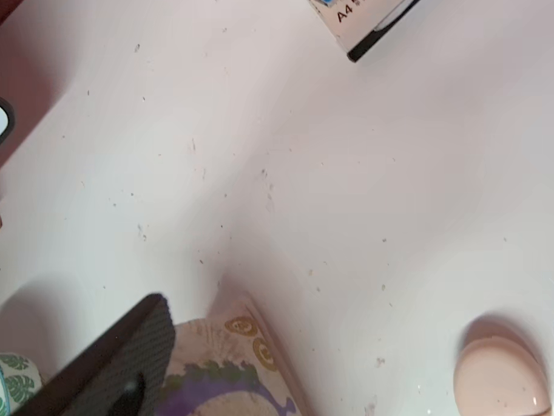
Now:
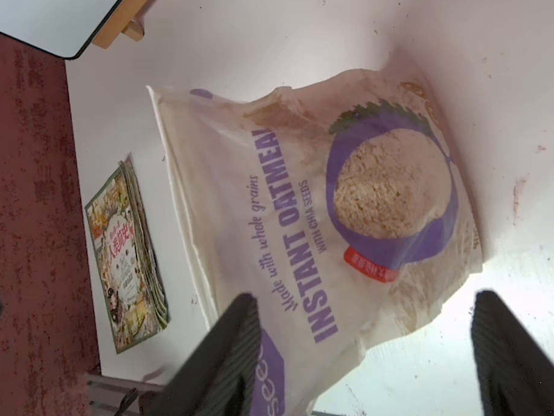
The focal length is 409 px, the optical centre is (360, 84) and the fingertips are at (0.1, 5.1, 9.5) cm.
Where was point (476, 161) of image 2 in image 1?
[322, 396]
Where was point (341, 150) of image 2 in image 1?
out of view
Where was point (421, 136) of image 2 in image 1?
[242, 397]
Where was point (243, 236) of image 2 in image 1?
out of view
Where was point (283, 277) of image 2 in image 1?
out of view
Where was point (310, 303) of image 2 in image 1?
out of view
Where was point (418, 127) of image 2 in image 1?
[240, 384]
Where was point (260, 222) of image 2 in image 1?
out of view
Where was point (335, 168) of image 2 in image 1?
out of view
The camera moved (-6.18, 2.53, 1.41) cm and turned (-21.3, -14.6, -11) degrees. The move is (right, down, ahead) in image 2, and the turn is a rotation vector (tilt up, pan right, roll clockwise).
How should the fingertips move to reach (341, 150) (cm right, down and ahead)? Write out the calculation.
In image 1: out of view, so can't triangulate
Estimated depth ~ 21.9 cm
Right of the camera ~ -1.0 cm
Down from the camera ~ 3.3 cm
From the fingertips = (right, down, depth) - fingertips = (-1.0, 3.3, 21.9) - (0.1, 5.1, 9.5) = (-1.1, -1.8, 12.4) cm
Between the fingers? no
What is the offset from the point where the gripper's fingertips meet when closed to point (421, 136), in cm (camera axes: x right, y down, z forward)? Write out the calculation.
In image 1: (242, 397)
Lens distortion: small
With the camera's turn undone = (242, 397) rotated by (21.3, 14.6, 11) degrees = (327, 182)
Disparity in x = 327 - 421 = -94 px
Pixels from centre = 327 - 360 = -33 px
Depth = (focal length * move right - pixels from centre * move ahead) / disparity = (409 * (-6.18) - (-33) * 1.41) / (-94) = (-2527.62 - (-46.53)) / (-94) = -2481.09 / (-94) = 26.4 cm
Right of the camera ~ 4.0 cm
Down from the camera ~ 3.2 cm
From the fingertips = (right, down, depth) - fingertips = (4.0, 3.2, 26.4) - (0.1, 5.1, 9.5) = (3.9, -1.9, 16.9) cm
Between the fingers? no
